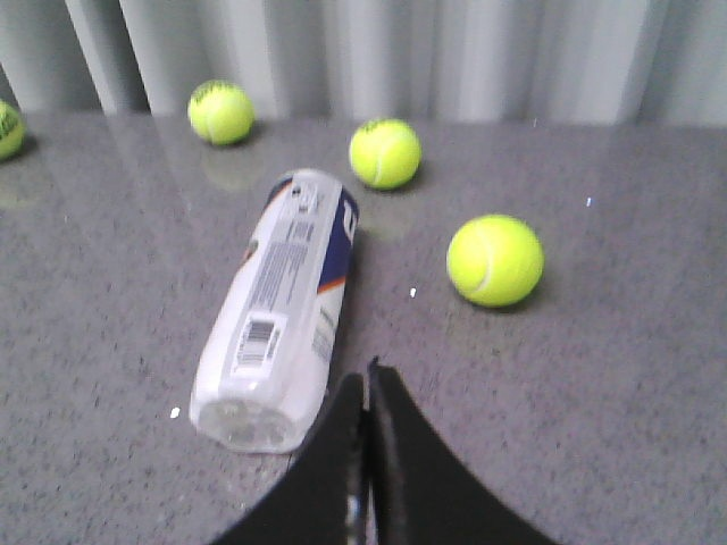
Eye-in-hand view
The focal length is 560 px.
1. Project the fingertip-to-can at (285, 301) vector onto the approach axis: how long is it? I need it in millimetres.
198 mm
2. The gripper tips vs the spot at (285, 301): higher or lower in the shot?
lower
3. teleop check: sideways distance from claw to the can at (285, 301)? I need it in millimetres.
left 48 mm
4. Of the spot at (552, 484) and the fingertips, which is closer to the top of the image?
the fingertips
